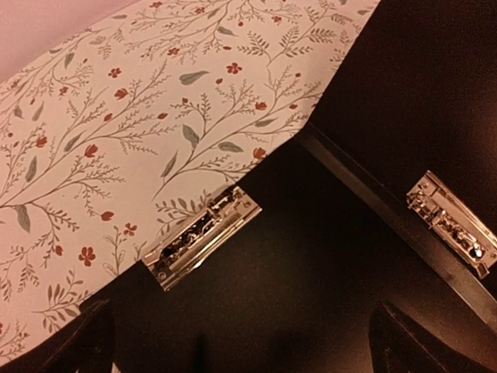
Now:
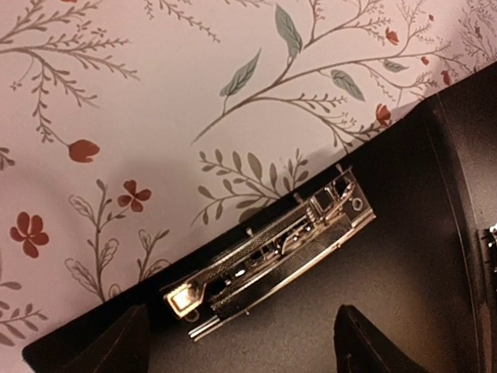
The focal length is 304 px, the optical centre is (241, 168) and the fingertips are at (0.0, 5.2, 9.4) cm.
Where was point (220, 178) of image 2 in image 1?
[166, 213]
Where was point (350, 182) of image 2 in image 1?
[239, 193]
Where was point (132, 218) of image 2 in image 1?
[130, 239]
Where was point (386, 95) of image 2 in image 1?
[260, 141]
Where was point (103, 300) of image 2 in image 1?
[117, 277]
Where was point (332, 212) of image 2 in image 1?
[229, 211]
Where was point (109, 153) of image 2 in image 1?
[117, 213]
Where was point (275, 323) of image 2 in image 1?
[204, 275]
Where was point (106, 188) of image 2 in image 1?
[118, 228]
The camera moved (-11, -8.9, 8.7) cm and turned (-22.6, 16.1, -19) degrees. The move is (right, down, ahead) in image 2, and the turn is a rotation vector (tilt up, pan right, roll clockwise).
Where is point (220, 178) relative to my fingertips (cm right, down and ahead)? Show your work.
Same point in image 1: (166, 213)
Lens distortion: small
Without the rotation = (166, 213) rotated by (22.6, -16.1, 19) degrees = (70, 42)
Shift in x = 70 - 220 = -150 px
Pixels from centre = 70 - 241 = -171 px
Depth = (focal length * move right - pixels from centre * move ahead) / shift = (304 * (-11) - (-171) * 8.7) / (-150) = (-3344 - (-1487.7)) / (-150) = -1856.3 / (-150) = 12.4 cm
Right of the camera = (x - centre x) * depth / focal length = (220 - 241) * 12.4 / 304 = -0.9 cm
Down from the camera = (y - centre y) * depth / focal length = (178 - 168) * 12.4 / 304 = 0.4 cm
Offset = (right, down, depth) - fingertips = (-0.9, 0.4, 12.4) - (0.0, 5.2, 9.4) = (-0.9, -4.8, 3.0) cm
Between the fingers? no
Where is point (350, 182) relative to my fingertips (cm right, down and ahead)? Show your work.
Same point in image 1: (239, 193)
Lens distortion: small
Without the rotation = (239, 193) rotated by (22.6, -16.1, 19) degrees = (162, 52)
Shift in x = 162 - 350 = -188 px
Pixels from centre = 162 - 241 = -79 px
Depth = (focal length * move right - pixels from centre * move ahead) / shift = (304 * (-11) - (-79) * 8.7) / (-188) = (-3344 - (-687.3)) / (-188) = -2656.7 / (-188) = 14.1 cm
Right of the camera ≈ 5.3 cm
Down from the camera ≈ 0.7 cm
Offset = (right, down, depth) - fingertips = (5.3, 0.7, 14.1) - (0.0, 5.2, 9.4) = (5.3, -4.5, 4.7) cm
Between the fingers? no
